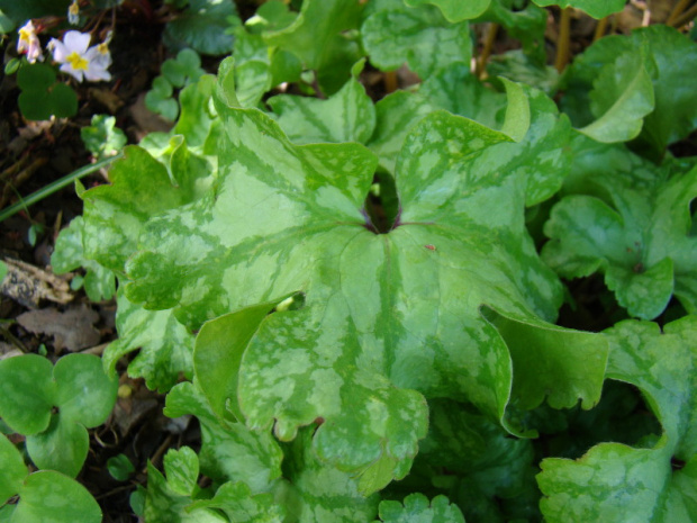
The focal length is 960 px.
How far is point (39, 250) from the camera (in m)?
0.22
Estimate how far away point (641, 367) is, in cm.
16.8
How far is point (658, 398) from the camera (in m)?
0.17
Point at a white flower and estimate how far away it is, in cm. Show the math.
Location: (81, 56)
Endpoints: (52, 39), (110, 74)
Size in pixels = √((110 - 52)² + (74 - 39)²) = 68 px
Physical size ≈ 1.5 cm
Distance = focal length × physical size / size in pixels = 960 × 1.5 / 68 = 21.2 cm
